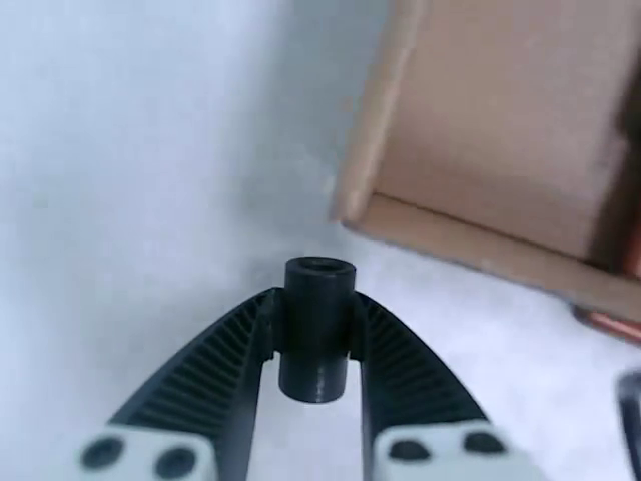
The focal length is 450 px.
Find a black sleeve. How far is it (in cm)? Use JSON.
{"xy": [315, 331], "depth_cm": 12.0}
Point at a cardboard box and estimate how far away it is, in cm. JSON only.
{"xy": [481, 151], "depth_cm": 12.4}
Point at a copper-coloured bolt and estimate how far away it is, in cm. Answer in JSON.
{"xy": [610, 325], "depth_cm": 12.4}
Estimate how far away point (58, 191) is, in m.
0.14
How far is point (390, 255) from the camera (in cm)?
13.5
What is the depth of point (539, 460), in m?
0.15
